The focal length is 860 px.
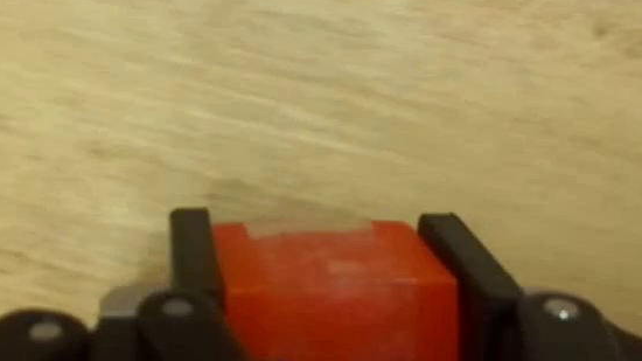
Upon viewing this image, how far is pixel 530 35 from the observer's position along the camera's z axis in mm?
197

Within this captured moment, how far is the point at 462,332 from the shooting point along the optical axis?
0.150 meters

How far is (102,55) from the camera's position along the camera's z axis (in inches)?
7.54

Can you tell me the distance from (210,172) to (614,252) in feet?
0.291

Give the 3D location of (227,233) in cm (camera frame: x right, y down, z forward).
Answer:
(-1.9, 1.0, 16.8)

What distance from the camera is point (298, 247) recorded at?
162mm

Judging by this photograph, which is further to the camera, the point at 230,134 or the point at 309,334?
the point at 230,134

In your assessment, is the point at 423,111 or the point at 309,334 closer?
the point at 309,334

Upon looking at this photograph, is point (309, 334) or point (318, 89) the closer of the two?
point (309, 334)

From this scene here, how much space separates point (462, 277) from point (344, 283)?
0.020 meters

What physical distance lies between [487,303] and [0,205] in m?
0.113

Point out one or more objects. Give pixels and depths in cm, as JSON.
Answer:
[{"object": "red block", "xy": [342, 337], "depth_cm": 14.3}]

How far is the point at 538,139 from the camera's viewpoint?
7.75 inches

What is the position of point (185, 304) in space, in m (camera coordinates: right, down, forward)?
(-0.020, 0.018, 0.124)

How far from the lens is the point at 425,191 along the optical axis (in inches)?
7.70

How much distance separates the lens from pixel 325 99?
19.4 cm

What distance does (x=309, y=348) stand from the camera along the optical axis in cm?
14.2

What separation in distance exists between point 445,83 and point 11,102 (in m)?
0.098
